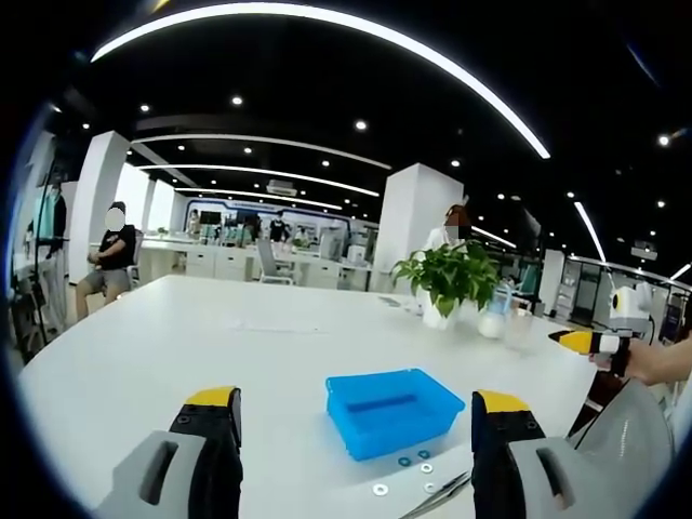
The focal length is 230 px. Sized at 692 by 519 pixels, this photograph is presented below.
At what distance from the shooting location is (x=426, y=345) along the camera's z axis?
0.616 m

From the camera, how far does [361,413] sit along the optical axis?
298 millimetres

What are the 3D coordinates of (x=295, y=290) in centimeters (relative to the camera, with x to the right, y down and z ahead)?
(-29.8, 3.9, 105.5)

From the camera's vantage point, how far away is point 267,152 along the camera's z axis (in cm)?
348.3

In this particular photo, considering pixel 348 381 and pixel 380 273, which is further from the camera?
pixel 380 273

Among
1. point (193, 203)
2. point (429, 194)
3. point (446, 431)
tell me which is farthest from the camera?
point (193, 203)

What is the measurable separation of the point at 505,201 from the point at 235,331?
457.8 cm

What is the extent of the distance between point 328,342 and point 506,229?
17.180 ft

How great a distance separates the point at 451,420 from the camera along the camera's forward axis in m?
0.260

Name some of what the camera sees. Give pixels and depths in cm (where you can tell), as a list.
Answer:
- tweezers (437, 496)
- container (391, 409): 31.7 cm

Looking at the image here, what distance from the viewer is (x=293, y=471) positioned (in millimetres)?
175

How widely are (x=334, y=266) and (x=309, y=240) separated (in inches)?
105.56

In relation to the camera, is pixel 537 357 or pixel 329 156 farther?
pixel 329 156

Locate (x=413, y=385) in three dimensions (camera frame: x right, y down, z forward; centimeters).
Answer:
(9.4, 17.7, 35.4)

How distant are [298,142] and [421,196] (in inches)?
81.85

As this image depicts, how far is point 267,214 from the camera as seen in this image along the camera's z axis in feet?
16.461

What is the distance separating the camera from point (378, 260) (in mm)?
3698

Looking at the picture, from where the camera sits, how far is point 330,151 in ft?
10.707
